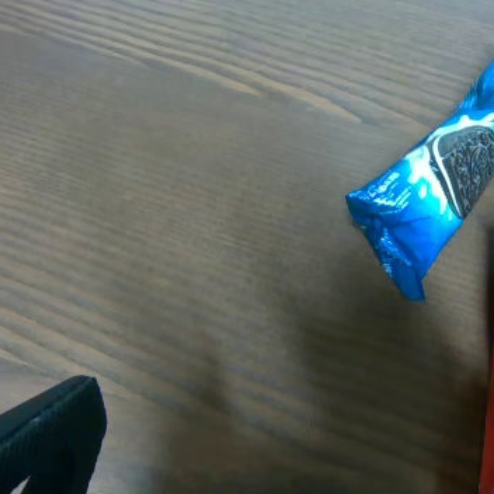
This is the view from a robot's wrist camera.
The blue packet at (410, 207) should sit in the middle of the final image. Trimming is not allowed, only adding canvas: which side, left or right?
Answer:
right
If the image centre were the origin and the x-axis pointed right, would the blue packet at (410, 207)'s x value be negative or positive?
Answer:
positive
